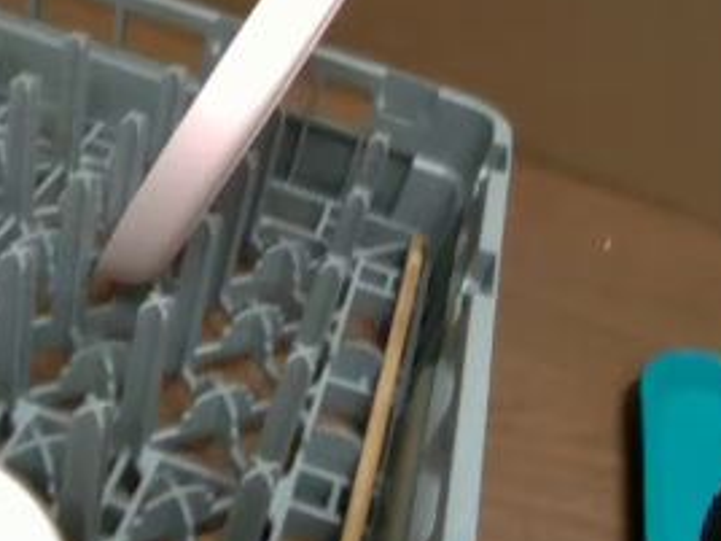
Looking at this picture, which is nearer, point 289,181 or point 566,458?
point 566,458

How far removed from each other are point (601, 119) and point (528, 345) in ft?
0.716

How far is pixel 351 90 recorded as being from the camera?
0.473 metres

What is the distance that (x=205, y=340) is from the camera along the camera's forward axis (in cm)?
41.1

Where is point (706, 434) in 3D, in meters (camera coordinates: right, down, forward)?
(0.175, 0.083, 0.469)

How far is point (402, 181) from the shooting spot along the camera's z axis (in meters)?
0.492

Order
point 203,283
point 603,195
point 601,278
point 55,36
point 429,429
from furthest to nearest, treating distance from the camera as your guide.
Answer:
point 603,195 → point 601,278 → point 55,36 → point 203,283 → point 429,429

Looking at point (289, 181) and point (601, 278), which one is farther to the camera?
point (601, 278)

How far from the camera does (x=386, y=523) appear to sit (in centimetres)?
32.1

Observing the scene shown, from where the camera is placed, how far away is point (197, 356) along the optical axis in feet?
1.270

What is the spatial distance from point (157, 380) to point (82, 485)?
0.179 ft

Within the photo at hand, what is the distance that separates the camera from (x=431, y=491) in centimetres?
28.5

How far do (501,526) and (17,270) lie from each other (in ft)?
0.749

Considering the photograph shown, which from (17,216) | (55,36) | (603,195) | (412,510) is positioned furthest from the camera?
(603,195)

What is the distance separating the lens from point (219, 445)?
35.7cm

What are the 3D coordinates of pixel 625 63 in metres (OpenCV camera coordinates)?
(0.179, -0.141, 0.599)

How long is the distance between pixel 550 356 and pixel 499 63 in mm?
236

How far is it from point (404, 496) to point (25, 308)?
150 mm

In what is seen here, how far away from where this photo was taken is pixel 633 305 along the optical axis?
0.546 meters

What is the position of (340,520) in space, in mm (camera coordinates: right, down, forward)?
(-9, 95, 341)

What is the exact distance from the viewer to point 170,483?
1.077 feet

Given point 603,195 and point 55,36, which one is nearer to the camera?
point 55,36

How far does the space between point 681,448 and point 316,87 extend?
0.262 meters
